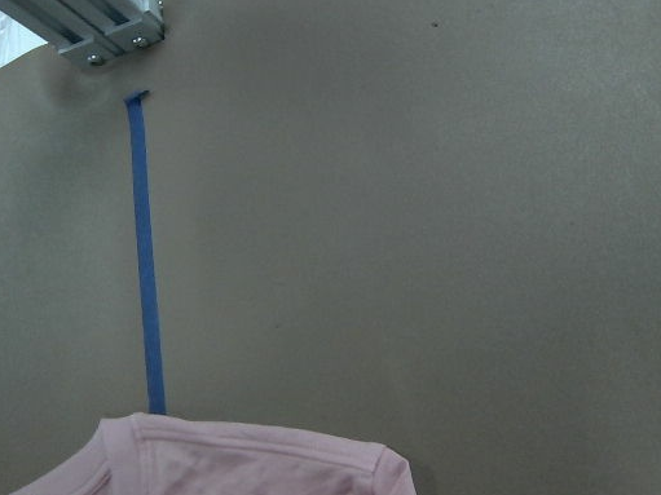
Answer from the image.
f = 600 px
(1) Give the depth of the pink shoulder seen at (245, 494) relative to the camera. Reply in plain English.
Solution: The pink shoulder seen at (245, 494) has a depth from the camera of 11.6 inches.
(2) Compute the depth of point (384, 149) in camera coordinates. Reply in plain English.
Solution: In this image, the depth of point (384, 149) is roughly 12.1 inches.
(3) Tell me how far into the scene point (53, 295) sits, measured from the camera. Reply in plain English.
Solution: The z-distance from the camera to point (53, 295) is 14.2 inches.
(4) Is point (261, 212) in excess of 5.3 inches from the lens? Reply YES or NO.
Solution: YES
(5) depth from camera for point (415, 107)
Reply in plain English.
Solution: Point (415, 107) has a depth from the camera of 12.0 inches.
